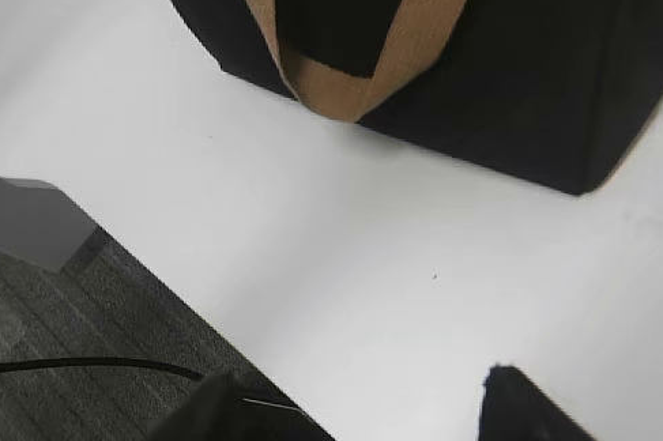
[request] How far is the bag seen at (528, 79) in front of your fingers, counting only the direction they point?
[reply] roughly 18.6 cm
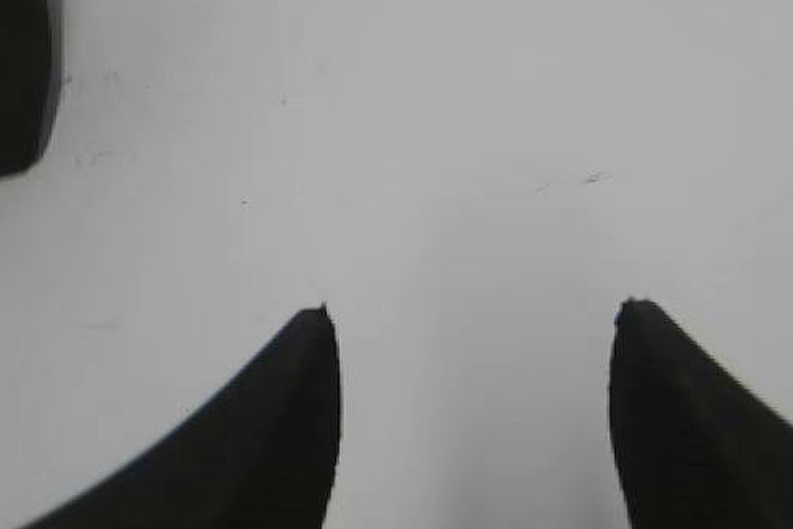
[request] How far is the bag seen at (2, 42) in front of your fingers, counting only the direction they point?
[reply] roughly 27.5 cm
